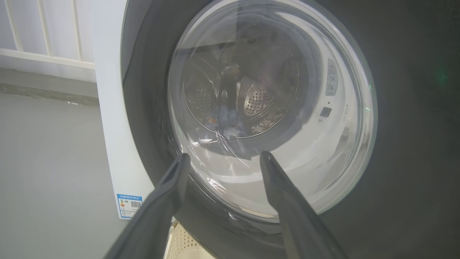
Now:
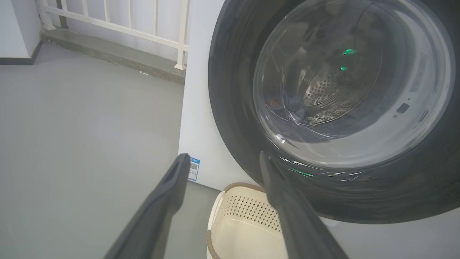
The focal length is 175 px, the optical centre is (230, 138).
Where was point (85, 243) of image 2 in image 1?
out of view
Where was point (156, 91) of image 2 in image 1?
[89, 121]
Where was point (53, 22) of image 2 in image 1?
out of view
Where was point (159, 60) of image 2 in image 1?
[90, 87]
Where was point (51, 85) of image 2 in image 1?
out of view
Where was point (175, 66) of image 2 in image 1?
hidden
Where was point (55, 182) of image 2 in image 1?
out of view
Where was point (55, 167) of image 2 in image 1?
out of view
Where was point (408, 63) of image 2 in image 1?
[318, 71]
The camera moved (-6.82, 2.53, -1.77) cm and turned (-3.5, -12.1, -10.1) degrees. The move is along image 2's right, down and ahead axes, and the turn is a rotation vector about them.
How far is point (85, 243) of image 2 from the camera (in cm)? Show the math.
Same point in image 1: out of view, so can't triangulate
Depth by eye ≈ 42.1 cm
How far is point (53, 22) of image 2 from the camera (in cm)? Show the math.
Same point in image 1: out of view, so can't triangulate
Depth by eye ≈ 118.4 cm
